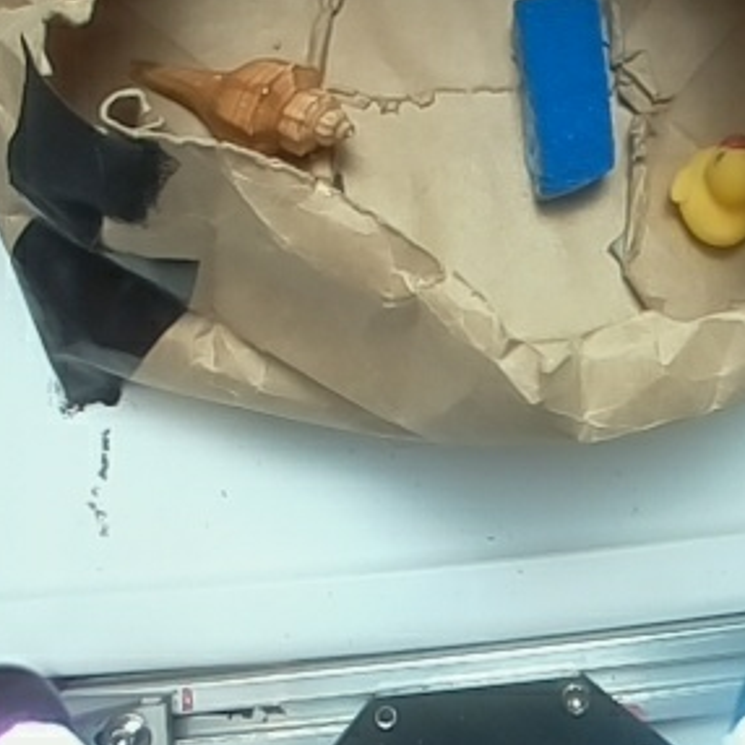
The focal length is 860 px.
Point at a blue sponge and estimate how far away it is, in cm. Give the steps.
Pixel: (558, 24)
Edges: (525, 93), (610, 83)
Apparent size = sqrt((610 - 525)**2 + (93 - 83)**2) = 86 px
Physical size ~ 2.8 cm
Depth = focal length * physical size / apparent size = 860 * 2.8 / 86 = 28.0 cm
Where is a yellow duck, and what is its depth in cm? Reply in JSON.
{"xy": [725, 194], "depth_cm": 26.9}
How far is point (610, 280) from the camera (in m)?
0.280
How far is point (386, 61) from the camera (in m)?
0.291
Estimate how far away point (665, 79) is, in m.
0.284
